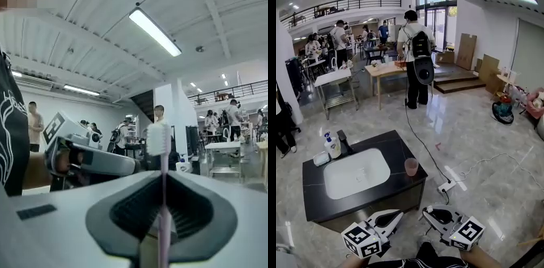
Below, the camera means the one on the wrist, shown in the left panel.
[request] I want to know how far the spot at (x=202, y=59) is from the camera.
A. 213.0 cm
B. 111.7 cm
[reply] A
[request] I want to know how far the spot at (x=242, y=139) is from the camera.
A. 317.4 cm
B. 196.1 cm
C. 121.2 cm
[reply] B
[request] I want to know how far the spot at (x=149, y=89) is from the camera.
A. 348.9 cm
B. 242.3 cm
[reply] A
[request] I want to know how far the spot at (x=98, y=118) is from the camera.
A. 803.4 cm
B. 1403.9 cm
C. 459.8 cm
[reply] C
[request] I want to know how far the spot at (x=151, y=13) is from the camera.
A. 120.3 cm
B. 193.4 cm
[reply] A
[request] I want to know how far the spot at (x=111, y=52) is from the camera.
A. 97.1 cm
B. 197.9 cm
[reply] B
